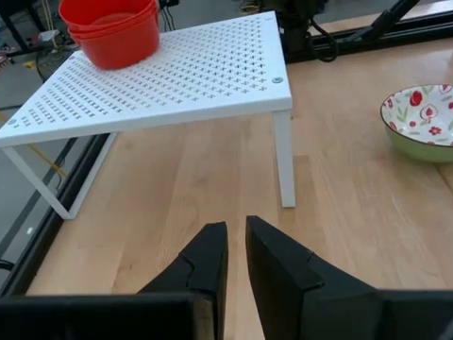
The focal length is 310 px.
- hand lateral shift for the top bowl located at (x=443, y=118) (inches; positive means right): +11.5
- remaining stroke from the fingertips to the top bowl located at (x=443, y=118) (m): 0.289
